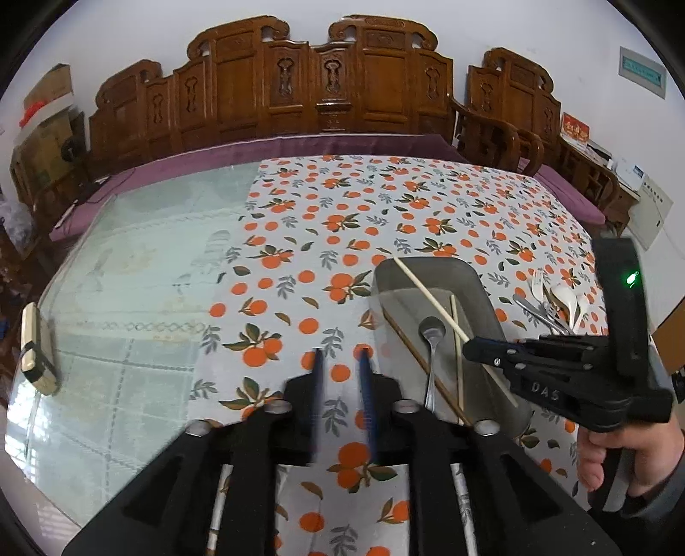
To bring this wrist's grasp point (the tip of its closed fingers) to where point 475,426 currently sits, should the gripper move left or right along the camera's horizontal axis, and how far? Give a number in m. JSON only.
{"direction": "right", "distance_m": 0.041}

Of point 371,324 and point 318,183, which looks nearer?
point 371,324

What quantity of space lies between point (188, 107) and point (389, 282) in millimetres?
1374

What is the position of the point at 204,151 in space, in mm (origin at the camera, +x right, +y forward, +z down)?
(-653, 993, -662)

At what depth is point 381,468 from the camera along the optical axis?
7.65 inches

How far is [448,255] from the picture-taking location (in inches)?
14.49

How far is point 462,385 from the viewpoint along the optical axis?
0.240 meters

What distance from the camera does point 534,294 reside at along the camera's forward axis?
0.323m

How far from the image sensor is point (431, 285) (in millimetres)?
318

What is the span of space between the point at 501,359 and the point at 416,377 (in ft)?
0.329

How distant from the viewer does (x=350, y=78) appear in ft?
3.047

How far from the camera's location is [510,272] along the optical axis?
13.87 inches

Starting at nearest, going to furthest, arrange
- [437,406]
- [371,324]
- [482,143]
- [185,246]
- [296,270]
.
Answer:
1. [437,406]
2. [371,324]
3. [296,270]
4. [185,246]
5. [482,143]

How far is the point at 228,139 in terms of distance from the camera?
1047mm

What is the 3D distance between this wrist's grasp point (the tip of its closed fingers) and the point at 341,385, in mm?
130

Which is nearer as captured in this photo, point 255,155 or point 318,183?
point 318,183

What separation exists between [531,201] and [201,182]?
834 millimetres

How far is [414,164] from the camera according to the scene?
0.586 meters

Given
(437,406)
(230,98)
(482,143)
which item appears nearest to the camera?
(437,406)

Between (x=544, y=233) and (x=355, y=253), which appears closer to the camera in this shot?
(x=355, y=253)

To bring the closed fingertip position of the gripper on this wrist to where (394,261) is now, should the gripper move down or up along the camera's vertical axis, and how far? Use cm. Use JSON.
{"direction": "up", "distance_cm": 6.7}

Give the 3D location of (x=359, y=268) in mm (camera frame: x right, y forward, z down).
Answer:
(23, 348, -30)

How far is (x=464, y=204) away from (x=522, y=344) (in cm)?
38.3

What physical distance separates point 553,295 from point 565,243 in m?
0.214

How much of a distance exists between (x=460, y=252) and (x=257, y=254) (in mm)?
304

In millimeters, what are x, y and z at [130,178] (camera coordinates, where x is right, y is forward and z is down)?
(-1056, 908, -561)

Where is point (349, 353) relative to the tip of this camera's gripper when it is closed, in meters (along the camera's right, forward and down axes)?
(0.009, 0.139, 0.031)
